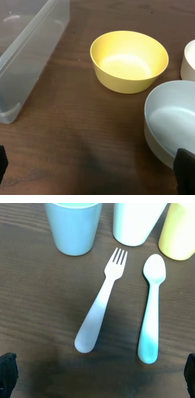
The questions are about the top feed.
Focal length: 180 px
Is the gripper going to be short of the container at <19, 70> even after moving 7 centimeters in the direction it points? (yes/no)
yes
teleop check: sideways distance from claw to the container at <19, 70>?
Something like 8.3 centimeters left.
